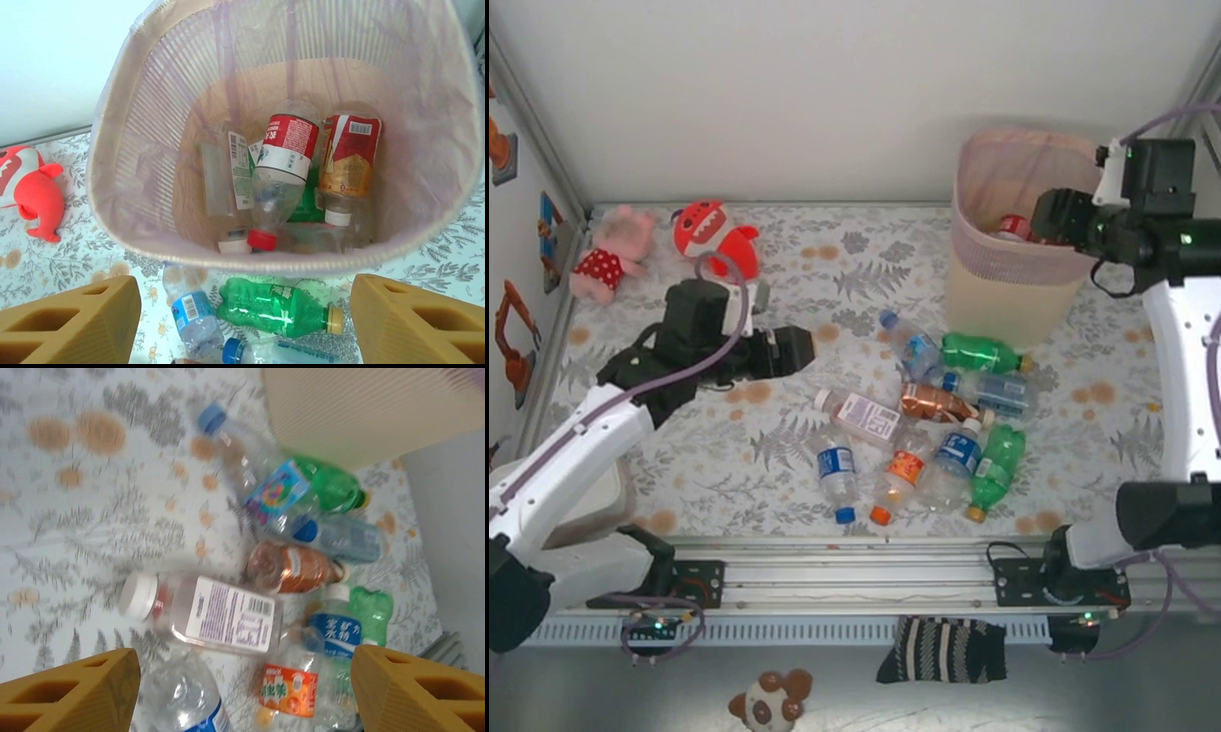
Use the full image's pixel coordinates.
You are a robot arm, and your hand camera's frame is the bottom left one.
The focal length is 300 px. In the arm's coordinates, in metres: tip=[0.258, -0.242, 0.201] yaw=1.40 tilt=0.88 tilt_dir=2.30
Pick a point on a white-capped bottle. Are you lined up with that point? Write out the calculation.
White-capped bottle: pixel (219, 615)
Going straight down, the gripper lands at: (106, 632)
Offset right in the image ≈ 0.086 m
Offset up in the image ≈ 0.013 m
Image right, in the arm's axes = (cos(yaw), sin(yaw)) = (cos(1.40), sin(1.40)) = (0.170, 0.985)
Image up, in the arm's axes = (-sin(yaw), cos(yaw)) = (-0.985, 0.170)
Move = offset right × image right + offset up × image up = 0.086 × (0.170, 0.985) + 0.013 × (-0.985, 0.170) = (0.002, 0.087) m
Target = tip + move = (0.258, -0.242) + (0.002, 0.087) = (0.260, -0.155) m
Length of the move = √(0.002² + 0.087²) = 0.087 m
Lined up (within 0.02 m)? 0.087 ≥ 0.02, so no
